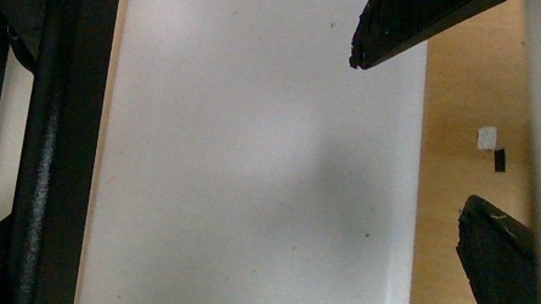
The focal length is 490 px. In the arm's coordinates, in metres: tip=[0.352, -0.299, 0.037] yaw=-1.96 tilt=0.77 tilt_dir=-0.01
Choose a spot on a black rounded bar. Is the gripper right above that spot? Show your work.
Black rounded bar: pixel (62, 95)
Spot straight below the gripper: (322, 183)
Error right in the picture: about -0.024 m
Error up in the picture: about 0.016 m
Picture right, in the arm's axes = (cos(yaw), sin(yaw)) = (cos(-1.96), sin(-1.96)) = (-0.379, -0.925)
Picture up, in the arm's axes = (-sin(yaw), cos(yaw)) = (0.925, -0.379)
Move = error right * picture right + error up * picture up = -0.024 * (-0.379, -0.925) + 0.016 * (0.925, -0.379) = (0.024, 0.016) m
Goal = tip + move = (0.352, -0.299) + (0.024, 0.016) = (0.376, -0.283) m
Distance to move = sqrt(0.024^2 + 0.016^2) = 0.029 m
Lined up (within 0.02 m)? 0.029 >= 0.02, so no
